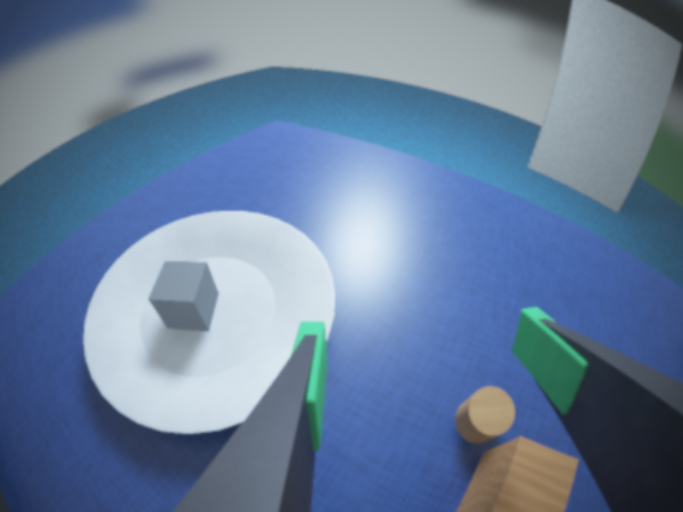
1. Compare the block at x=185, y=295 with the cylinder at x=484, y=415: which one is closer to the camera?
The cylinder is closest.
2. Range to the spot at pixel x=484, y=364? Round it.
Estimated at 17 cm.
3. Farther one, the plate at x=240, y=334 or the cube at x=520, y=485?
Probably the plate.
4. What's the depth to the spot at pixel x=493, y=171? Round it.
That's 182 cm.
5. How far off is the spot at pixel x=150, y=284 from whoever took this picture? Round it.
I'd estimate 20 cm.
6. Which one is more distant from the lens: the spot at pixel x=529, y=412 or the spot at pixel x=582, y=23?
My answer is the spot at pixel x=582, y=23.
